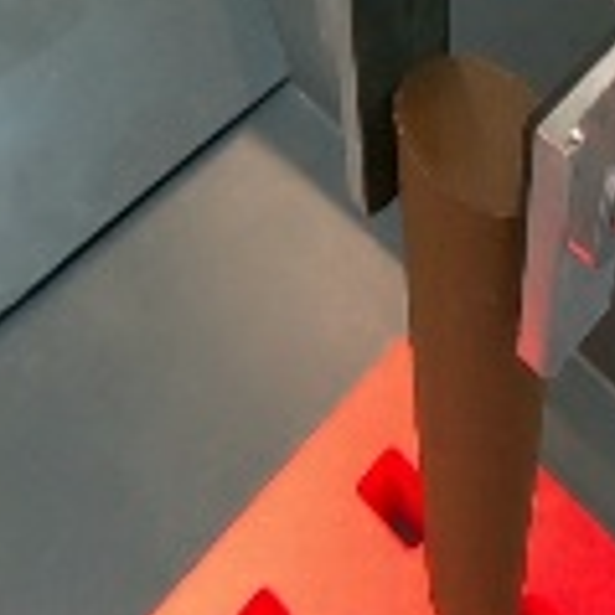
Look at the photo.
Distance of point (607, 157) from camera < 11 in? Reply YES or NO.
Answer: YES
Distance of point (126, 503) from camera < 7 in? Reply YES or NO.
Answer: NO
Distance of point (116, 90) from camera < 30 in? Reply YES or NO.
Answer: YES
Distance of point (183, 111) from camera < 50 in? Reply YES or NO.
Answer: YES
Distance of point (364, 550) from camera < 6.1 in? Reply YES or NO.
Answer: NO
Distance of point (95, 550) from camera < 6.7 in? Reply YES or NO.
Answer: NO
